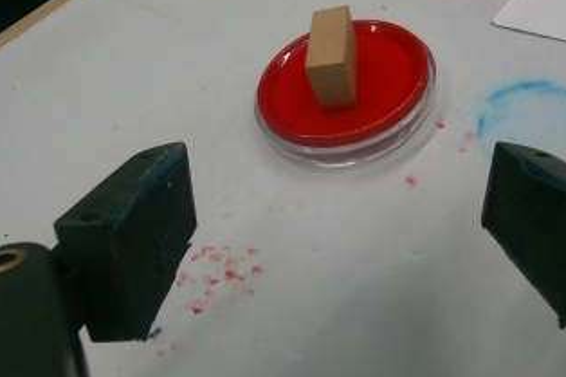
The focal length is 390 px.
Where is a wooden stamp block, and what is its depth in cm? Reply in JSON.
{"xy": [330, 58], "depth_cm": 14.2}
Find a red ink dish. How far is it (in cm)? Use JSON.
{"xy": [388, 91], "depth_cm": 15.9}
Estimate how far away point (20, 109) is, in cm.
26.0
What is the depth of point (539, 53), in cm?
16.7
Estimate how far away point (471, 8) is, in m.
0.194
